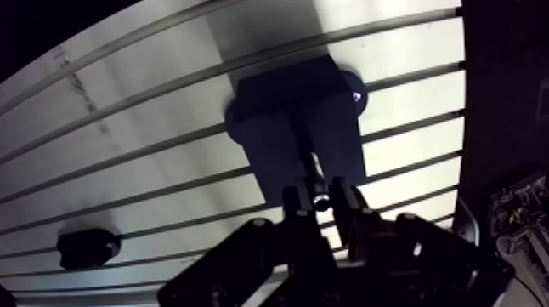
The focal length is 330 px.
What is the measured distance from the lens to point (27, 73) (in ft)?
0.745

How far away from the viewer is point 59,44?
0.218m

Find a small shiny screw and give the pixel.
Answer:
[356, 97]

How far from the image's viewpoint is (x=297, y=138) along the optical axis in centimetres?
20.3

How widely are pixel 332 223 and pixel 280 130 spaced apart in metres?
0.191

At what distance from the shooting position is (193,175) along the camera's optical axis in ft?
0.994

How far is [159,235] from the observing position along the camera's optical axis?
352 millimetres

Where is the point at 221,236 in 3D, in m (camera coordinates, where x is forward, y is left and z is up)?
(0.357, 0.060, -0.094)

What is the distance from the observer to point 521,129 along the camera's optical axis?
1.469m

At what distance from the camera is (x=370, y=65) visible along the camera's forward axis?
250mm

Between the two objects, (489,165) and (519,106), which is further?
(489,165)

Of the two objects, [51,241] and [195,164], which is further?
[51,241]

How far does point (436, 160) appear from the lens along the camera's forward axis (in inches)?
12.35

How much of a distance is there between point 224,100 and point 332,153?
0.102 metres

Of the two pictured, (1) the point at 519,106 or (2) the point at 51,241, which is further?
(1) the point at 519,106

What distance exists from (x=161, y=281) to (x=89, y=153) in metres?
0.222

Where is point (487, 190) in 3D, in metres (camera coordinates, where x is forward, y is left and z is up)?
(1.705, -1.327, -0.226)

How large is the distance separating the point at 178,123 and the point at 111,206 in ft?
0.460
